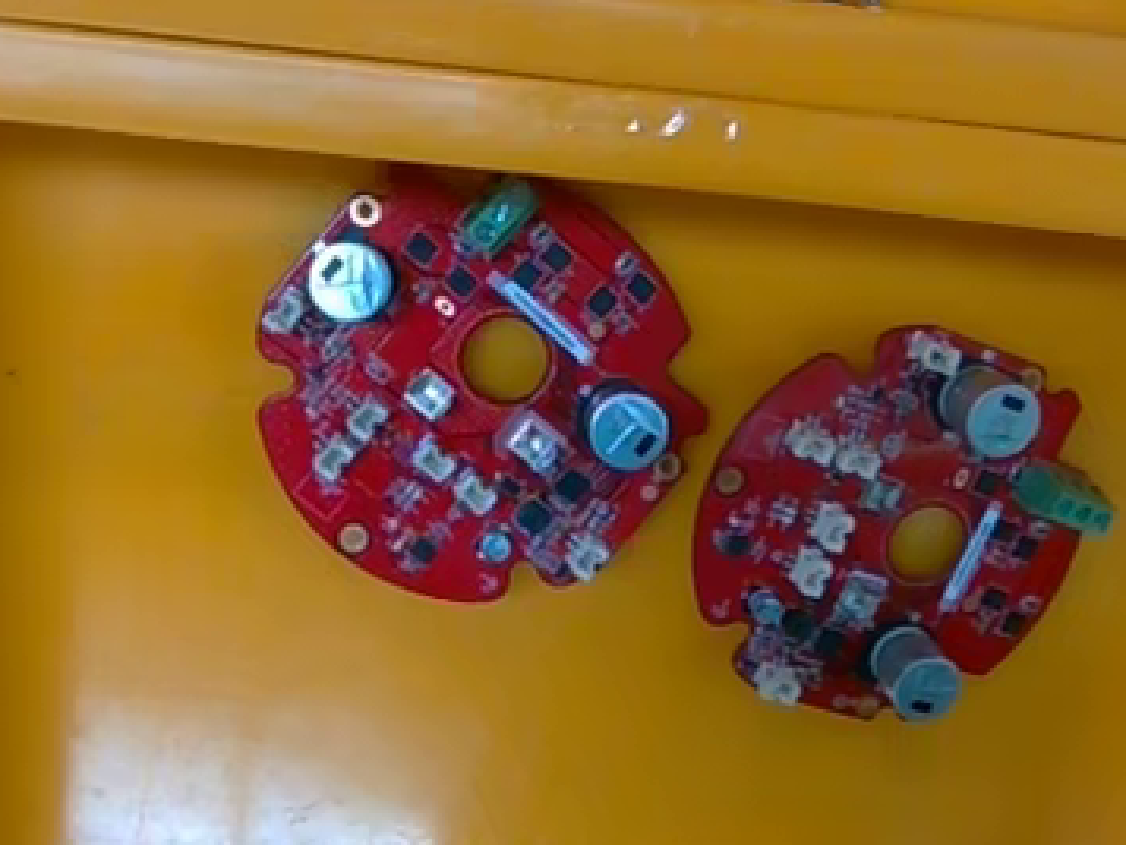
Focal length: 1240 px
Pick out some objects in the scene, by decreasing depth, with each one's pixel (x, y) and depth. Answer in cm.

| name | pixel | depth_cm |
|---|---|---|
| red circuit board | [799, 512] | 26.6 |
| red circuit board | [430, 487] | 26.3 |

